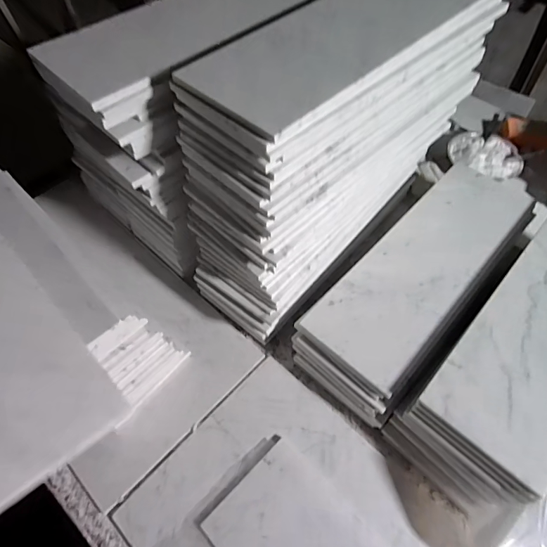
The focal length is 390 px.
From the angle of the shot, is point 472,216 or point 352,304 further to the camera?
point 472,216

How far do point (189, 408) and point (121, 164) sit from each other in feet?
1.196

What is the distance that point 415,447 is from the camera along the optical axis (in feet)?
1.766

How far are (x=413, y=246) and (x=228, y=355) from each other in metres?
0.346

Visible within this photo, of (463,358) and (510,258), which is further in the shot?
(510,258)

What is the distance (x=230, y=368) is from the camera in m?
0.626

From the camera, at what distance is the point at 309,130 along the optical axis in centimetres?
39.8

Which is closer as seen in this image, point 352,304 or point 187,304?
point 352,304

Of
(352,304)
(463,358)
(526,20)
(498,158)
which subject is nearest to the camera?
(463,358)

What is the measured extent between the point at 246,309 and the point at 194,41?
366mm

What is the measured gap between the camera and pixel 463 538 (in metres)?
0.494

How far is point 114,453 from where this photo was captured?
0.556 m

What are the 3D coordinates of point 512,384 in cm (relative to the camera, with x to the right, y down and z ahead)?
(29.4, 13.6, 48.4)

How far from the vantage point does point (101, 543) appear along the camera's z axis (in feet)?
1.682

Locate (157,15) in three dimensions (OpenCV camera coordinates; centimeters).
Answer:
(-15.9, -35.4, 53.9)

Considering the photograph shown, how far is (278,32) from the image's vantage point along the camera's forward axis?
0.472 meters

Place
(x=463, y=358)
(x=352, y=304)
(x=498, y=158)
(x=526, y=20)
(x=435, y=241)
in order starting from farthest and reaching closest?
(x=526, y=20) → (x=498, y=158) → (x=435, y=241) → (x=352, y=304) → (x=463, y=358)

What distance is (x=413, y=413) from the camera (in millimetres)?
491

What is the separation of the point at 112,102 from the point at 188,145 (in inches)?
3.60

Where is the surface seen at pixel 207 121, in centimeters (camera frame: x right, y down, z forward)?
(-7.2, -16.5, 42.7)

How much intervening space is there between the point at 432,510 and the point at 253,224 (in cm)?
44.2

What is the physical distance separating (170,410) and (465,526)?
42.6 centimetres

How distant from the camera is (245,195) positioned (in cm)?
44.2
